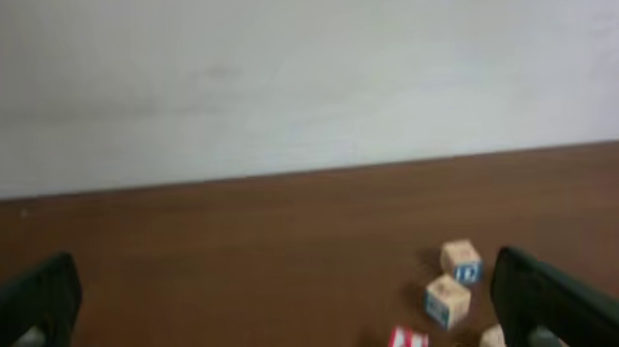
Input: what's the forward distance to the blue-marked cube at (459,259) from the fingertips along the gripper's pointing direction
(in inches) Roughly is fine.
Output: 10
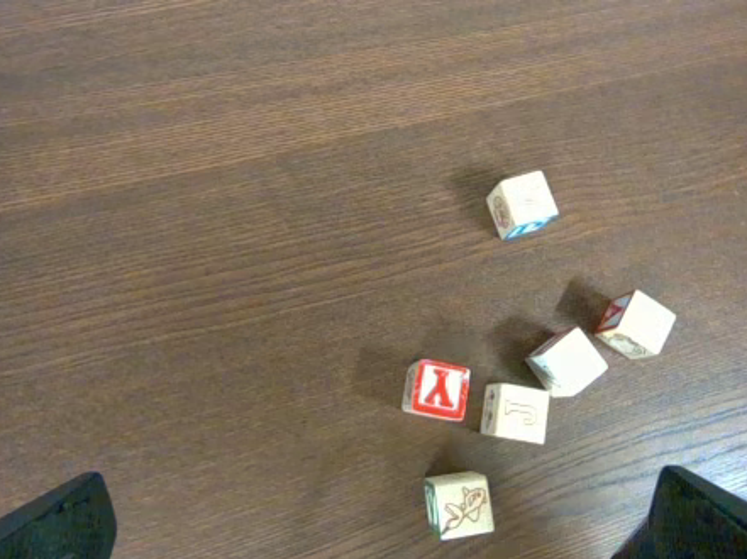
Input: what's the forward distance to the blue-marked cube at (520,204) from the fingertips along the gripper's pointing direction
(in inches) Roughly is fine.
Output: 10
